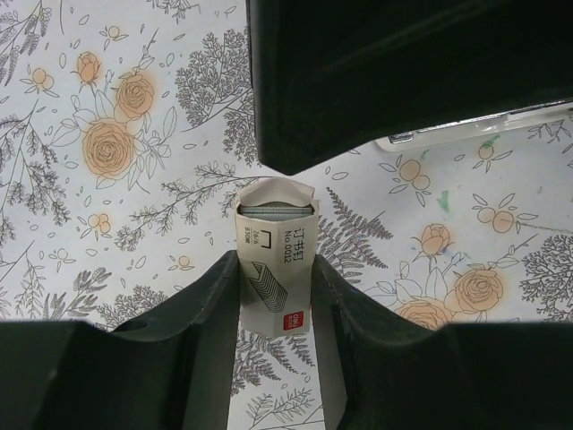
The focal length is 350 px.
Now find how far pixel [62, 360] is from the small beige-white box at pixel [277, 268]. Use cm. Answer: My estimate is 9.6 cm.
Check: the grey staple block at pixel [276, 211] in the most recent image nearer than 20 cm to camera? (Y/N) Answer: Y.
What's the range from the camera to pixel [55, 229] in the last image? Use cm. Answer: It's roughly 25.2 cm from the lens.
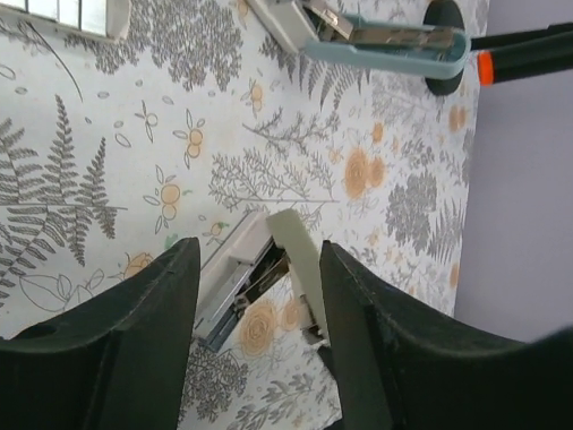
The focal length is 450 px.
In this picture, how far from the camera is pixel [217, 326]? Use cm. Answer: 25.9 cm.
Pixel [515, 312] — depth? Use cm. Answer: Its depth is about 70.2 cm.
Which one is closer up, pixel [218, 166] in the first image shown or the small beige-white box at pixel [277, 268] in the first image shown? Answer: The small beige-white box at pixel [277, 268] in the first image shown, by the look of it.
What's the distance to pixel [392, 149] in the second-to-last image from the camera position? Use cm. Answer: 20.7 cm or so.
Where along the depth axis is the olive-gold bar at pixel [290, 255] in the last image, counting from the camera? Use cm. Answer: Approximately 25.7 cm.
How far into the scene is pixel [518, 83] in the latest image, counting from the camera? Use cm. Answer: It's about 71.5 cm away.
